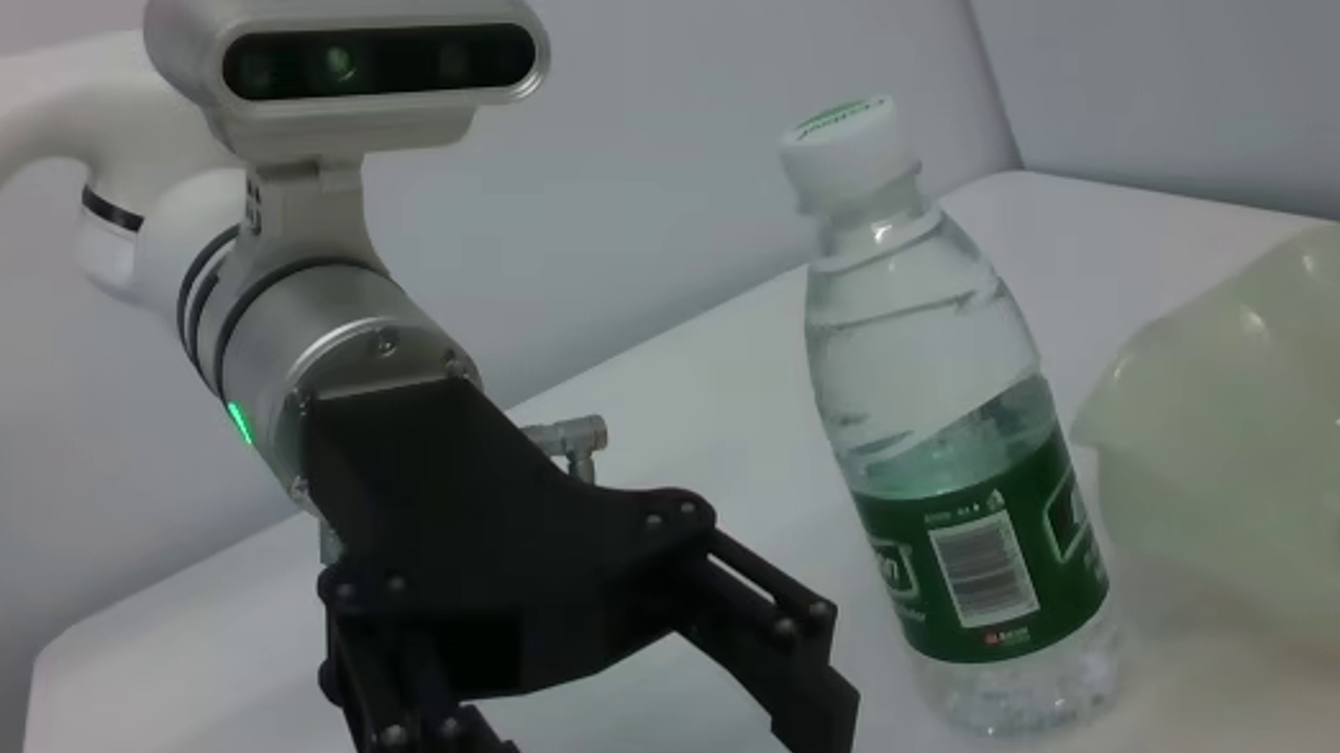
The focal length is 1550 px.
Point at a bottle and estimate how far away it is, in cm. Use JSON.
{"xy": [923, 362], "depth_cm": 39.4}
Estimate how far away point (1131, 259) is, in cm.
71.4
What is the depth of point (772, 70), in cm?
86.0
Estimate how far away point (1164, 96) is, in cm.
74.8
